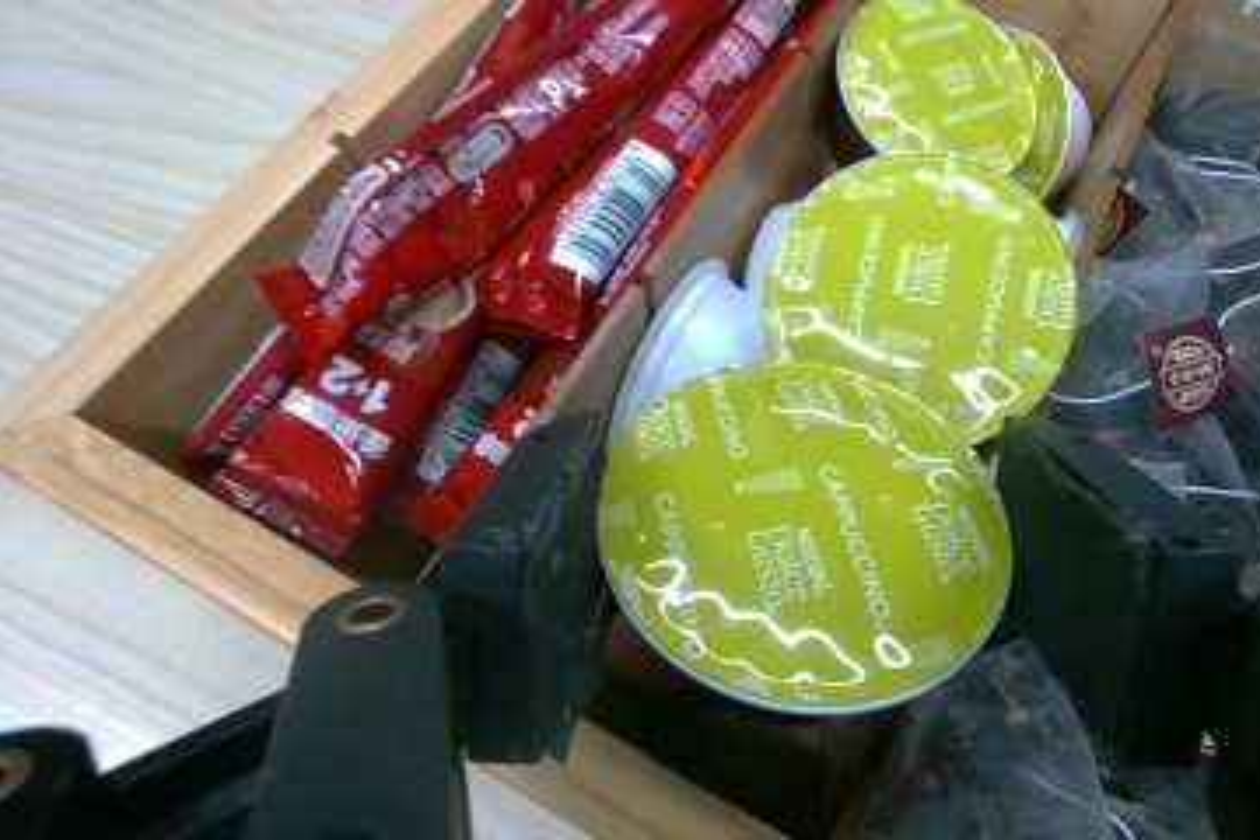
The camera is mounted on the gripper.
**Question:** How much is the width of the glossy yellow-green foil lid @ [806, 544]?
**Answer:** 4.4 cm

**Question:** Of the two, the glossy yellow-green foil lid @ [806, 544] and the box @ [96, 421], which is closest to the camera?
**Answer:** the glossy yellow-green foil lid

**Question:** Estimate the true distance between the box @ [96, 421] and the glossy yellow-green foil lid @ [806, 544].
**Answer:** 12.6 cm

